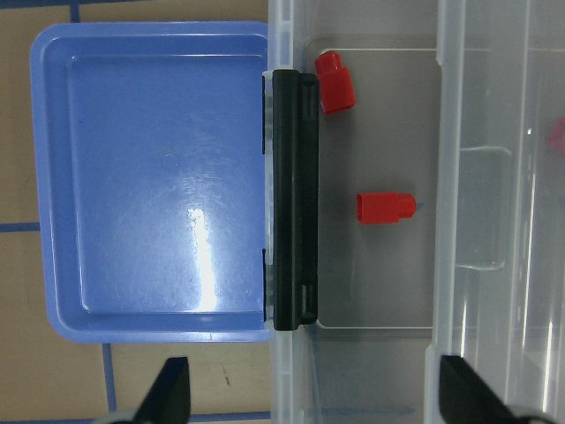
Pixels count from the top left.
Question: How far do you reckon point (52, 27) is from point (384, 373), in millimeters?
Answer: 514 mm

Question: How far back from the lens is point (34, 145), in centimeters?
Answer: 41.9 cm

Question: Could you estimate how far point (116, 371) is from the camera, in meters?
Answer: 0.470 m

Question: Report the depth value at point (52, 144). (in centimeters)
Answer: 42.4 cm

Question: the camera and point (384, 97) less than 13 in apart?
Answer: Nope

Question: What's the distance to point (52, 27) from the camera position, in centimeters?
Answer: 40.9 cm

